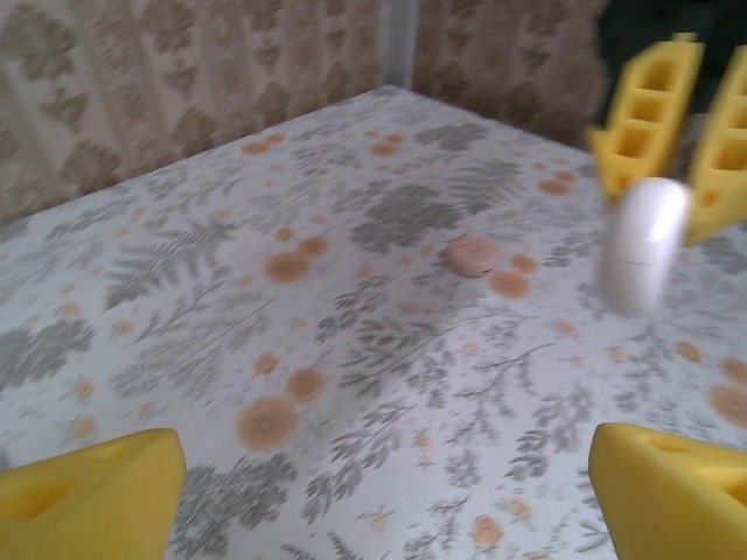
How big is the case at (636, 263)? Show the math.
Physical span: about 4.5 cm
Endpoints: (622, 313), (661, 179)
Span in the image = sqrt((661 - 622)^2 + (313 - 179)^2) = 140 px
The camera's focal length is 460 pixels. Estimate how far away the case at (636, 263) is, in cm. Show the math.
Distance from the camera = focal length * physical span / span in the image = 460 * 4.5 / 140 = 14.8 cm
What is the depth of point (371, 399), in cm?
34.4
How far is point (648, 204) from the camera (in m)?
0.142
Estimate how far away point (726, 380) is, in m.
0.370
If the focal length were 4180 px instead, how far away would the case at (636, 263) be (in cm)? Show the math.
Distance from the camera = focal length * physical span / span in the image = 4180 * 4.5 / 140 = 134.4 cm
